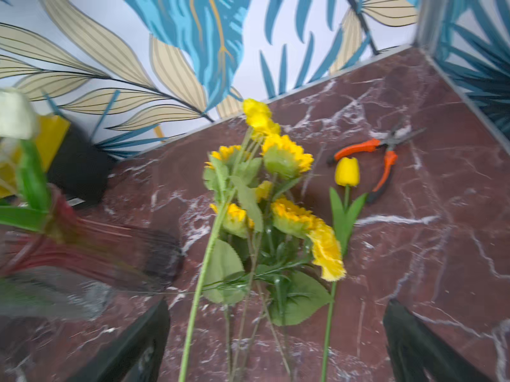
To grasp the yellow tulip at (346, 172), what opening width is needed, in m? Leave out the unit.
0.04
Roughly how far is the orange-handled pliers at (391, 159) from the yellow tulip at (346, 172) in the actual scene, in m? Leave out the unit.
0.07
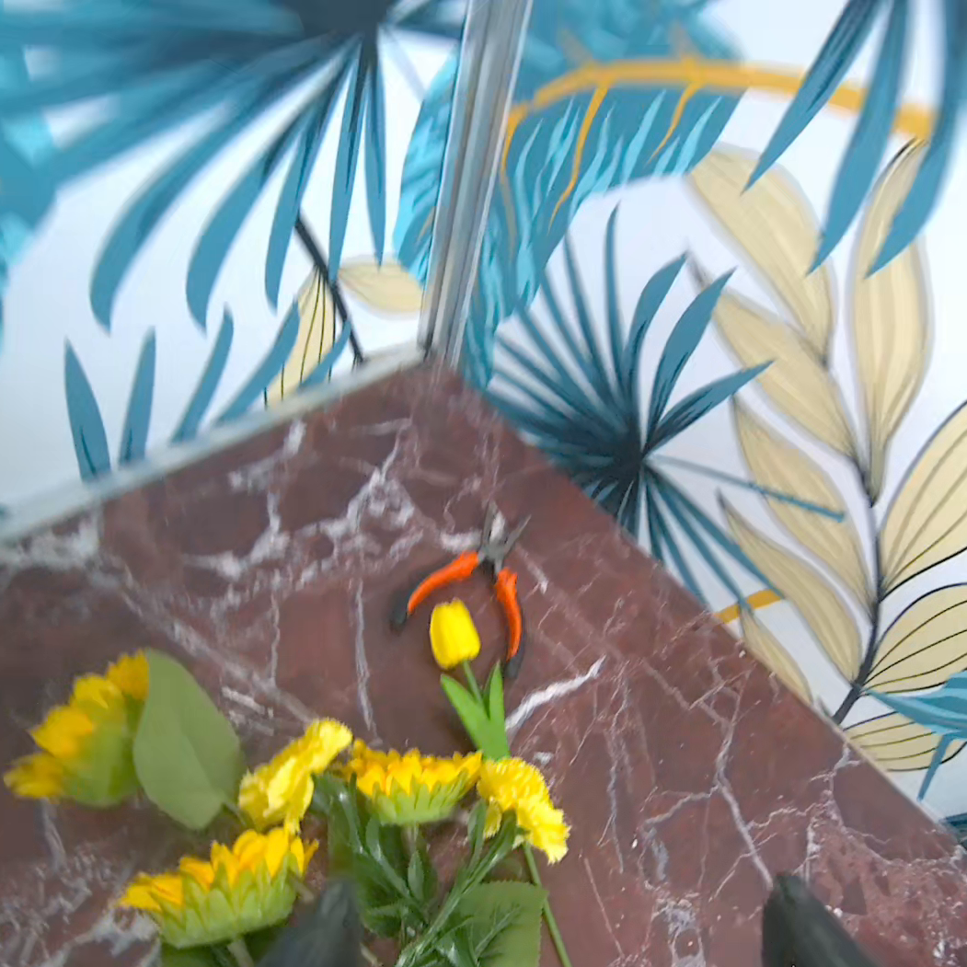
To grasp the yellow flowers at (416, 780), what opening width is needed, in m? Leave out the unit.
0.04
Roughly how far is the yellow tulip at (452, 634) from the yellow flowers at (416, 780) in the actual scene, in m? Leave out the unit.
0.12
